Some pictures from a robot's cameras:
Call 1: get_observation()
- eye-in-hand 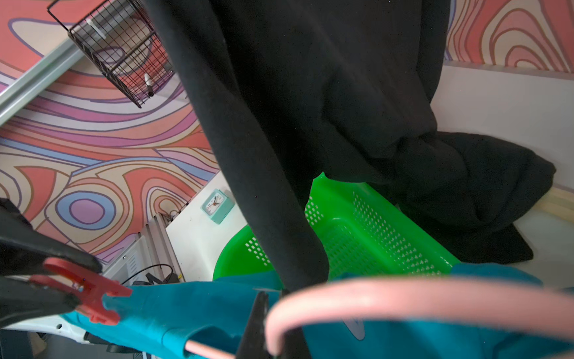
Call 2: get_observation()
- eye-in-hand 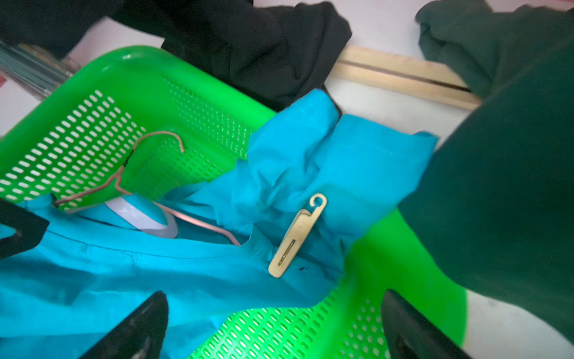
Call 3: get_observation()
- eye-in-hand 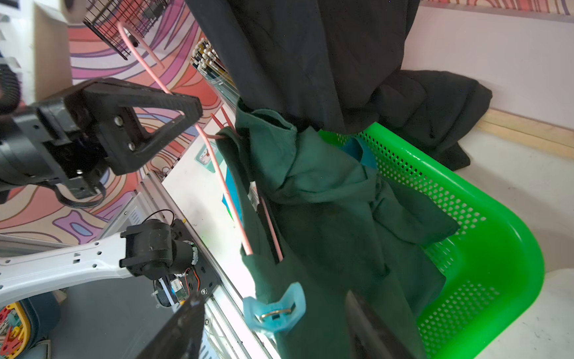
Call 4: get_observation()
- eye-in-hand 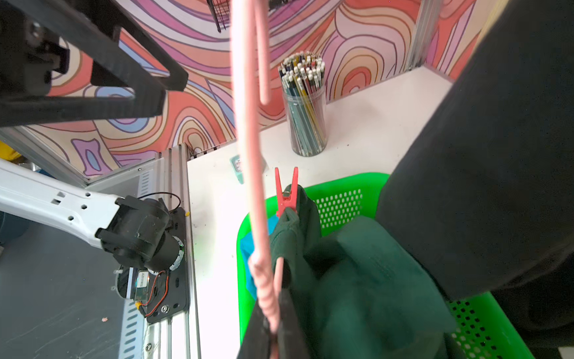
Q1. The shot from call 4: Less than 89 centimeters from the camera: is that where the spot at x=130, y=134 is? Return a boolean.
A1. true

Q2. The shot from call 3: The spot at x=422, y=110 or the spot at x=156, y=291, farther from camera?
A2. the spot at x=156, y=291

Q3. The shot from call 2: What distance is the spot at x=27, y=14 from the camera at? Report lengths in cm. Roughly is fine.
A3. 11 centimeters

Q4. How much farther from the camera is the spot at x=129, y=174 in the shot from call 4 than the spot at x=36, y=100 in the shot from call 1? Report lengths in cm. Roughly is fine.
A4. 19 centimeters

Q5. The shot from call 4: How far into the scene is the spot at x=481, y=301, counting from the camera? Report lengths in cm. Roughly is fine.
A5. 24 centimeters

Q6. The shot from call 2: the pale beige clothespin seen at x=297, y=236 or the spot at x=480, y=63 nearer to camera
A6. the pale beige clothespin seen at x=297, y=236

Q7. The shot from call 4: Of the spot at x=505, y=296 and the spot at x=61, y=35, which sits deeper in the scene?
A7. the spot at x=505, y=296

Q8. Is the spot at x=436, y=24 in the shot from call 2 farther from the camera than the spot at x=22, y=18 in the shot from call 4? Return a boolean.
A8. true

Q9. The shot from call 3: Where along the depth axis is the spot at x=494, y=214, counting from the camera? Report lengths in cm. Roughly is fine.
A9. 26 centimeters

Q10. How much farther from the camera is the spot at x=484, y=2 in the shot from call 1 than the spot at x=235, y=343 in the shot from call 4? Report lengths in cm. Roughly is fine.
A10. 9 centimeters

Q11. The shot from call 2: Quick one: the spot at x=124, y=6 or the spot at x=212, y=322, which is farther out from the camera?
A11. the spot at x=212, y=322

